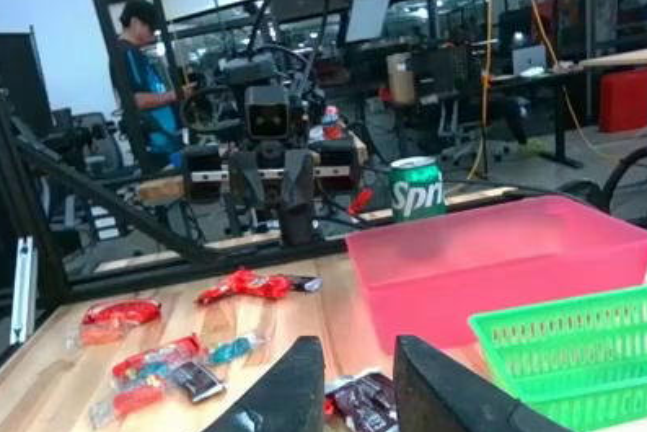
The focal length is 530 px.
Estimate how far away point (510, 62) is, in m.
3.781
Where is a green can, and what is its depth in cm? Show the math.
Pixel: (414, 189)
Endpoints: (412, 156), (420, 218)
Apparent size = √((420 − 412)² + (218 − 156)²) = 63 px
True size ≈ 7.5 cm
Distance from the camera = focal length × true size / apparent size = 530 × 7.5 / 63 = 63.1 cm
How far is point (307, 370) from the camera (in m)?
0.087
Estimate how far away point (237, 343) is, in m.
0.536
